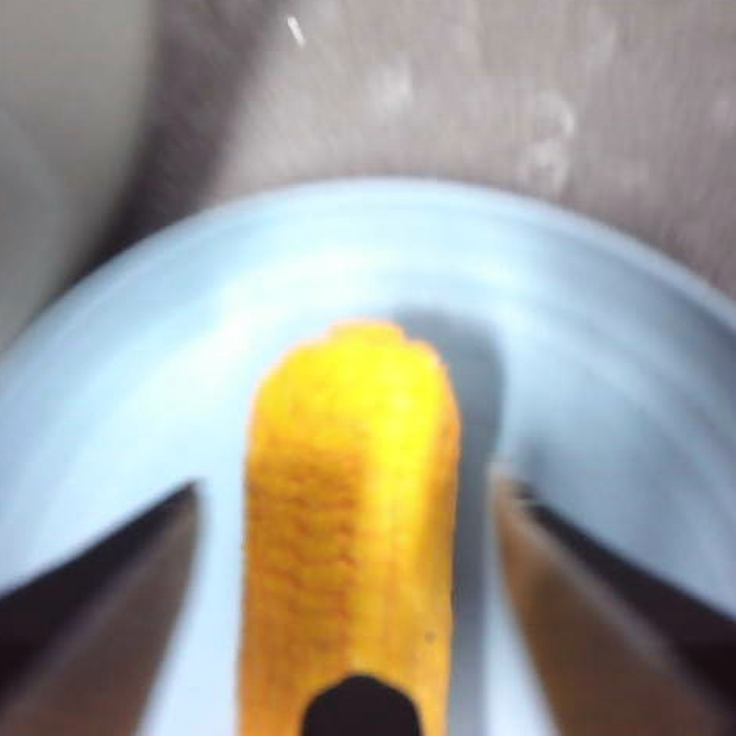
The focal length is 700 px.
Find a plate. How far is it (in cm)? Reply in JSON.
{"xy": [651, 410], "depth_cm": 14.1}
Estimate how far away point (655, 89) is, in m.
0.163
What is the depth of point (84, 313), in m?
0.160
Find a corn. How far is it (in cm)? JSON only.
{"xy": [353, 441], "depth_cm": 12.1}
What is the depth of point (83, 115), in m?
0.150
